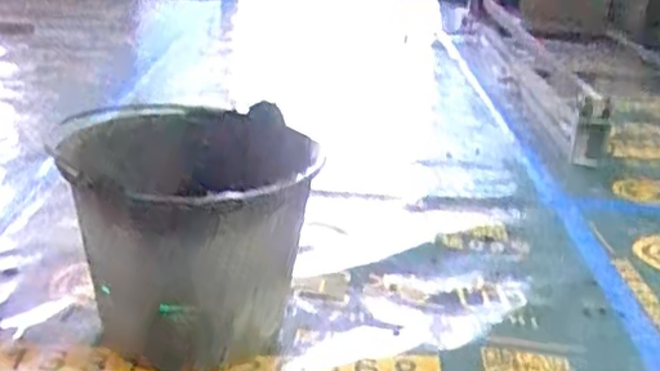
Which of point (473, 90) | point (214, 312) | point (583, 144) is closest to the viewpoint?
point (214, 312)

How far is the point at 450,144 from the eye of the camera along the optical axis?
178.0cm

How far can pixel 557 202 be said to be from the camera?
1.496 meters

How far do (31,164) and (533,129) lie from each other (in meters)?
1.251

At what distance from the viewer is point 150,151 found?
1.039 m

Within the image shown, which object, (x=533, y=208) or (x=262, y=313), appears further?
(x=533, y=208)

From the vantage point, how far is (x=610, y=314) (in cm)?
116.7

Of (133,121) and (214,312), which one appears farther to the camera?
(133,121)

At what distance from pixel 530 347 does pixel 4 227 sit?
0.962 metres

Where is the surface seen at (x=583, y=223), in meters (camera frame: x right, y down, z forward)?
(0.453, 0.068, 1.440)

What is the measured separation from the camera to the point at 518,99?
7.357ft

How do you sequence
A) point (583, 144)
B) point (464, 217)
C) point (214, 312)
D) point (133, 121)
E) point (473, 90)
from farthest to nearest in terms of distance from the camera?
point (473, 90)
point (583, 144)
point (464, 217)
point (133, 121)
point (214, 312)

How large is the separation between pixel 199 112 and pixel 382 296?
14.32 inches

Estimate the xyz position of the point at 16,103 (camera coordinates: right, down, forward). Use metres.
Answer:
(-0.833, -0.218, 2.205)

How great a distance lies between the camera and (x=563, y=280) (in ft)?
3.977

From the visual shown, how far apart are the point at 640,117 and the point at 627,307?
1125mm

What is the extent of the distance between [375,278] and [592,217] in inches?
18.22

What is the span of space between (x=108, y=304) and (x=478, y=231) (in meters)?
0.676

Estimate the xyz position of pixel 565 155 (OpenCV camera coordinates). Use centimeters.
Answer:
(56.3, -7.3, 192.8)

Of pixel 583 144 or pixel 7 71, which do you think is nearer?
pixel 583 144

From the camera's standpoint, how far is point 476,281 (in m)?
1.203

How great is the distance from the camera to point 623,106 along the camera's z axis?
7.372 feet

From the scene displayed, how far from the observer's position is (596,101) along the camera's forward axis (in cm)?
184.1
